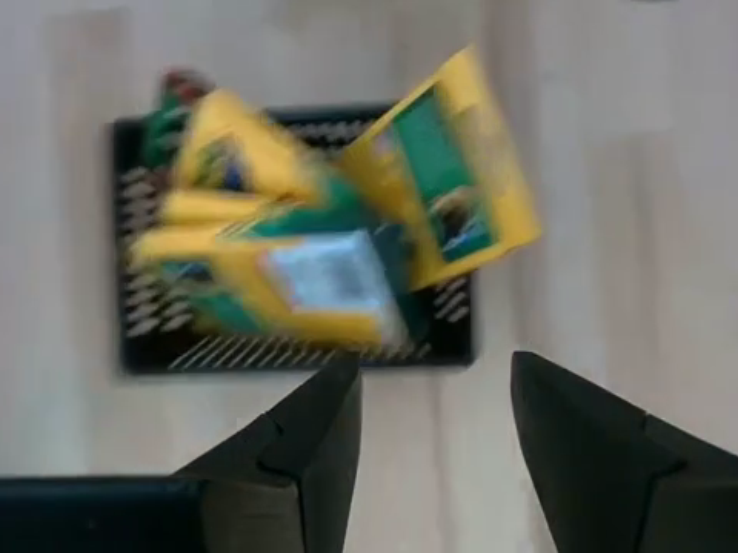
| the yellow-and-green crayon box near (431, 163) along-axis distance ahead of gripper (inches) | 4 |
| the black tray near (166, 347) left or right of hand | left |
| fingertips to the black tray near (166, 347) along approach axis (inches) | 5 |
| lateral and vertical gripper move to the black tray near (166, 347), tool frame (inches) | left by 5, down by 3 |
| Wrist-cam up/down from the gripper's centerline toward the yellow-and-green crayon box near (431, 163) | up |
